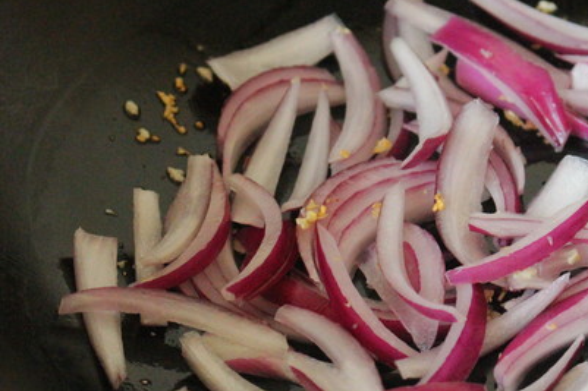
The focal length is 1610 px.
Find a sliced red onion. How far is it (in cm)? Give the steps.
Position in the image: (179, 314)
Endpoints: (65, 296), (285, 337)
Span in pixels = √((285 − 65)² + (337 − 296)²) = 224 px
Actual span ≈ 5.6 cm
Depth = focal length × actual span ÷ span in pixels = 1610 × 5.6 ÷ 224 = 40.2 cm
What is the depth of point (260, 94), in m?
0.460
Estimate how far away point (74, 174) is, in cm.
44.8
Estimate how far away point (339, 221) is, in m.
0.423
